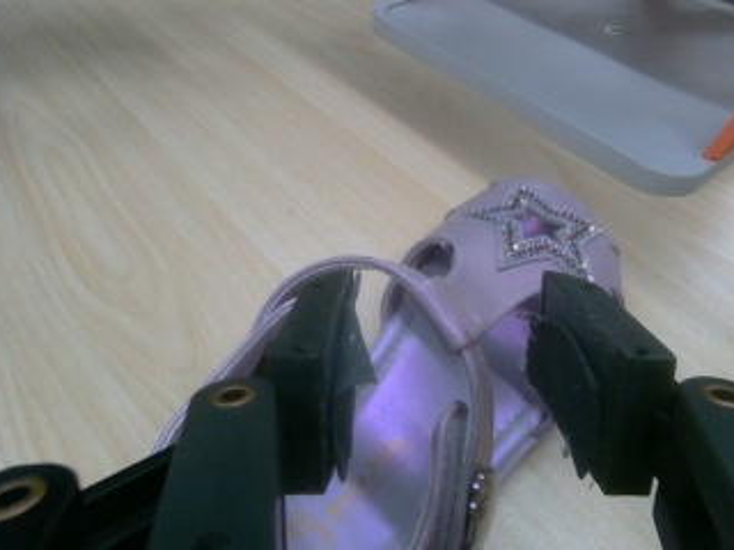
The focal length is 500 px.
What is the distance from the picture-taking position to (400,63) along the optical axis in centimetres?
30.6

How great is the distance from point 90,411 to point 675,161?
0.855 feet

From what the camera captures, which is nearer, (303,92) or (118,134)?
(118,134)

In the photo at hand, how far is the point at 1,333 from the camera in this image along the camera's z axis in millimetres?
179

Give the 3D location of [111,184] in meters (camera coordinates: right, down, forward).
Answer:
(-0.114, -0.041, 0.231)

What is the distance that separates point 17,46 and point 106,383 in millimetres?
256

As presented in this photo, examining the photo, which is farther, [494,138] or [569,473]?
[494,138]

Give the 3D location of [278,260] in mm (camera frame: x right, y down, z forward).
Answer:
(-35, -6, 202)

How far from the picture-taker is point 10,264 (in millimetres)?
198

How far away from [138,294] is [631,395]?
0.566 feet

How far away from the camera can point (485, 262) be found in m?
0.125

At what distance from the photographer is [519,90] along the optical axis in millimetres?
269

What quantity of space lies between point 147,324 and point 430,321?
116 millimetres

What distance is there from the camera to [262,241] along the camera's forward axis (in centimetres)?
20.8

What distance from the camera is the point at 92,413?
0.524 feet

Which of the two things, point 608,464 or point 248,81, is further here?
point 248,81

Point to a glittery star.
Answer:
(535, 230)

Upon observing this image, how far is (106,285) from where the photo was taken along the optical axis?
7.57 inches
